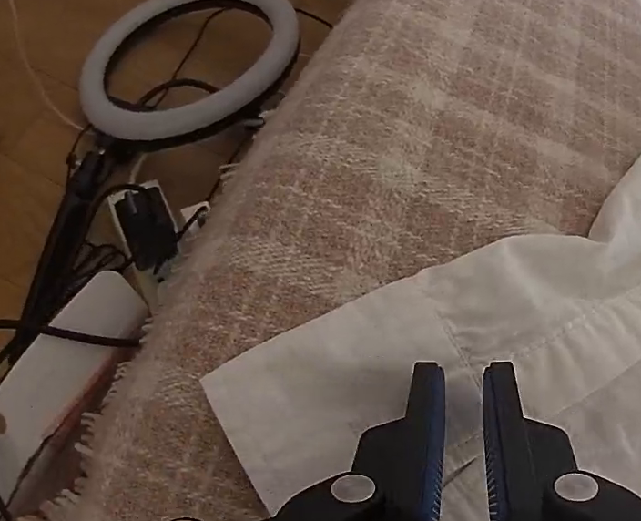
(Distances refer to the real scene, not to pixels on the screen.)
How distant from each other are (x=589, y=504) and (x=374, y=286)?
3.42 inches

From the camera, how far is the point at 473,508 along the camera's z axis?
11.8 centimetres

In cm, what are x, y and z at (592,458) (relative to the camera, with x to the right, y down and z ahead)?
(6.6, 5.2, 12.3)

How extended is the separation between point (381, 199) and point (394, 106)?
0.123 ft

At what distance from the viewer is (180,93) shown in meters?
0.594

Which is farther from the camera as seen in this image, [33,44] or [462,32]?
[33,44]

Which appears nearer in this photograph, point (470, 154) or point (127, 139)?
point (470, 154)

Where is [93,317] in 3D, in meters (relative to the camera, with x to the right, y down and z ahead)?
(-0.102, 0.025, 0.233)

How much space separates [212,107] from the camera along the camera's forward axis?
51.0 cm

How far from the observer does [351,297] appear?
14.3 centimetres

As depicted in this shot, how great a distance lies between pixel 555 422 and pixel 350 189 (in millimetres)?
84

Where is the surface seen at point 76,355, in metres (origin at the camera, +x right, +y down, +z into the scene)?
(-0.108, 0.041, 0.226)

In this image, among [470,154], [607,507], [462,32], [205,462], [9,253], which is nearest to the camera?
[607,507]

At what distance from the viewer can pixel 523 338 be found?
13.3 cm

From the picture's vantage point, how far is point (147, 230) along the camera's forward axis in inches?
18.06

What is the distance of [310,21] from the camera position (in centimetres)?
69.4

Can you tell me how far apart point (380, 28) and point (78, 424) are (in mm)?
203

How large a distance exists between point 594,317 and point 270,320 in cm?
8.6

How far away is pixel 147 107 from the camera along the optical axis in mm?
561

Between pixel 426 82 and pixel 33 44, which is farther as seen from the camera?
pixel 33 44

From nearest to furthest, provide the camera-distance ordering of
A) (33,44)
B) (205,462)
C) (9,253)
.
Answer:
(205,462), (9,253), (33,44)

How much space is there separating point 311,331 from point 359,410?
0.072 ft

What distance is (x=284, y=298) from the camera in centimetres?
14.0
